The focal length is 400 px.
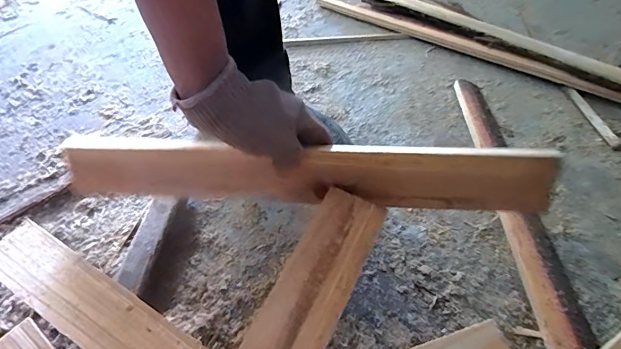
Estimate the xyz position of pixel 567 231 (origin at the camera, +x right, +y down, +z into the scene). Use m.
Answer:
(0.316, 0.070, 0.494)

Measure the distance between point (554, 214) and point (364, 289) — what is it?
26.5cm

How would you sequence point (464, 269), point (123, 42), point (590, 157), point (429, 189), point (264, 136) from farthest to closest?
point (123, 42), point (590, 157), point (464, 269), point (429, 189), point (264, 136)

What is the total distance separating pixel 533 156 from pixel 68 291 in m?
0.469

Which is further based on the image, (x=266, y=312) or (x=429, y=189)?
(x=429, y=189)

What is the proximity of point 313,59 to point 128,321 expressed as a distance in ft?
1.672

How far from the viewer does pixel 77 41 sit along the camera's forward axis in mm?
770

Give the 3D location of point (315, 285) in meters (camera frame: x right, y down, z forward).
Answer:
(0.004, 0.097, 0.352)

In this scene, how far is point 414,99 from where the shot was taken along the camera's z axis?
0.651 m

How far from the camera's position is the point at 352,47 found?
0.747 meters

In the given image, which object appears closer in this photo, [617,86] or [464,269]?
[464,269]

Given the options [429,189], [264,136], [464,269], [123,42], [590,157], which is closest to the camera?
[264,136]

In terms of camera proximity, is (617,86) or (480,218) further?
(617,86)

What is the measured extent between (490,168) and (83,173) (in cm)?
42.7

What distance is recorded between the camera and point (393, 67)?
2.328ft

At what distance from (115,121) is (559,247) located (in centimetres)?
64.9

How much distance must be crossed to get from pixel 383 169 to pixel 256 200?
0.665 ft

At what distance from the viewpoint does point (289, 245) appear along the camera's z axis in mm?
494

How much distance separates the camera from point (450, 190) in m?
0.389

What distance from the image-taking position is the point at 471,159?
0.375 meters

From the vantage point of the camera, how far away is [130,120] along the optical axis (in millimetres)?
640

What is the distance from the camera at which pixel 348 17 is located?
798 millimetres

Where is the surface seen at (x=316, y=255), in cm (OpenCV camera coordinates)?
(0.5, 7.5, 36.8)
